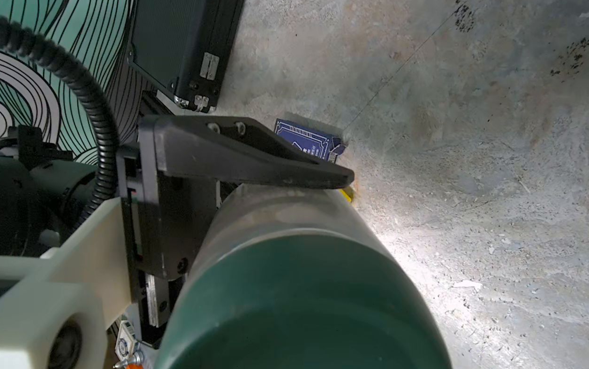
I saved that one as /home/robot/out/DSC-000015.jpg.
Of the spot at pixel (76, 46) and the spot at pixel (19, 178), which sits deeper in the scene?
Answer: the spot at pixel (76, 46)
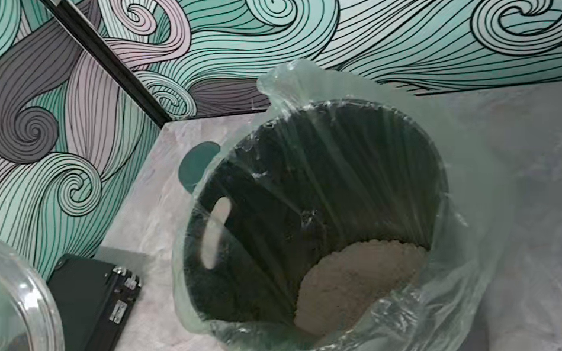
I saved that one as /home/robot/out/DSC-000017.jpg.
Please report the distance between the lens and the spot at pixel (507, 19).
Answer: 21.5 in
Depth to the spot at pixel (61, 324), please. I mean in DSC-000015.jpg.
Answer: 3.3 in
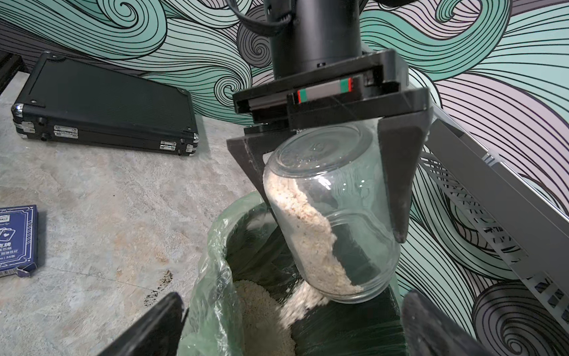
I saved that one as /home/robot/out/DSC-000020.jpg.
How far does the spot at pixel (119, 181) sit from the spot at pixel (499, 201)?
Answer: 24.2 in
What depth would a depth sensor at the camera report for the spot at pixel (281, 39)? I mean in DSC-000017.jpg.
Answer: 26.4 in
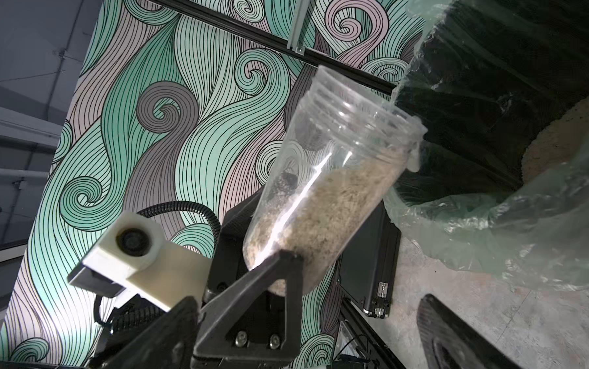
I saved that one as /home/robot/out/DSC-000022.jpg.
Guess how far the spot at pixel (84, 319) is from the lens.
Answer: 25.5 in
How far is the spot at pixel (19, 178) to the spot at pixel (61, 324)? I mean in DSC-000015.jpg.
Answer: 4.6 in
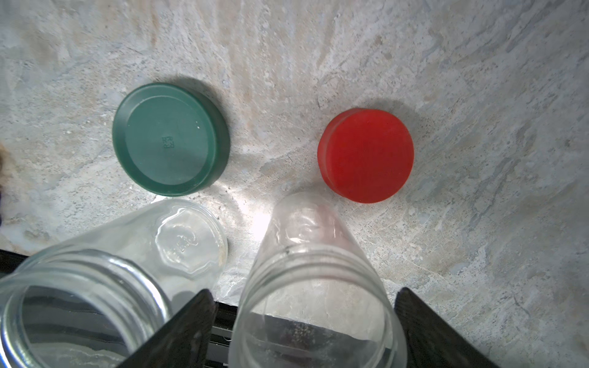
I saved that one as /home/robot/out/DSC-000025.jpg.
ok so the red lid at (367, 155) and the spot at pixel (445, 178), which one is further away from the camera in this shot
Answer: the spot at pixel (445, 178)
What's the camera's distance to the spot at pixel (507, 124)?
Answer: 6.9 in
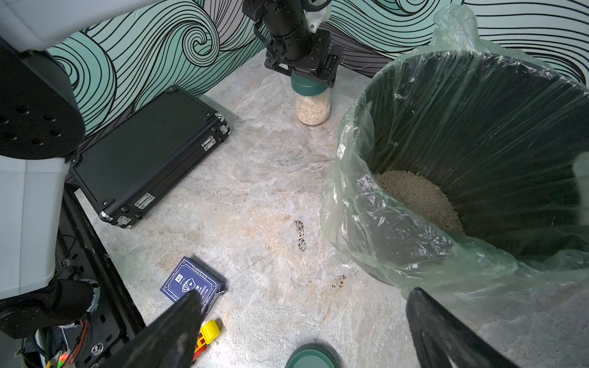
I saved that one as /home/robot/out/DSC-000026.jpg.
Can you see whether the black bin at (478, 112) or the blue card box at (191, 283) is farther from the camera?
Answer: the blue card box
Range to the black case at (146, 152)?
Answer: 17.7 in
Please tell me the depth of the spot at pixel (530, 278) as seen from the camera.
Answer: 5.8 in
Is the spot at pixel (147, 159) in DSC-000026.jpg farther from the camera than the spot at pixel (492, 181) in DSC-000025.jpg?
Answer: yes
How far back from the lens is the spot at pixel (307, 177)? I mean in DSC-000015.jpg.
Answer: 5.0 in
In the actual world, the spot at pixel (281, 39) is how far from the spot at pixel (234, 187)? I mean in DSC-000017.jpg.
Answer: 14.0 in
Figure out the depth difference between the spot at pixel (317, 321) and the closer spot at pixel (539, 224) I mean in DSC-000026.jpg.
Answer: 4.0 in
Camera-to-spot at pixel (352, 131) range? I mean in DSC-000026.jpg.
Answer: 6.8 in
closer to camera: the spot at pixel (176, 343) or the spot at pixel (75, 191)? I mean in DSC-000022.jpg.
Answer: the spot at pixel (176, 343)
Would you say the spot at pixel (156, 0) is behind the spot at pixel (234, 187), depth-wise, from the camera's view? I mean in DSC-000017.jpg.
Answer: yes
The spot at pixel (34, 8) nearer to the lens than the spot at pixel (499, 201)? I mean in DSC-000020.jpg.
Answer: no
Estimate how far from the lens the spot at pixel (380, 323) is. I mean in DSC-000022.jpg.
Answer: 21.7 in
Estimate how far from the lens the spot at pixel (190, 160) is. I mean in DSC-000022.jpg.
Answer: 27.4 in
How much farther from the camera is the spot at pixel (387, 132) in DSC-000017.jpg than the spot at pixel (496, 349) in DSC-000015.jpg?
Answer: 3.3 in
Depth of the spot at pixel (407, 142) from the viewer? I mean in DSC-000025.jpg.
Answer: 5.9 in
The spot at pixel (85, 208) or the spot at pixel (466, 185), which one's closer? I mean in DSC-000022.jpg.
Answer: the spot at pixel (466, 185)
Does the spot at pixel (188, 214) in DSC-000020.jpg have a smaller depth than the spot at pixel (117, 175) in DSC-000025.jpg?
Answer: no
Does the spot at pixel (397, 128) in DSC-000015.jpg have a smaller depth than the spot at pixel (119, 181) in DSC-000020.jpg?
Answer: yes
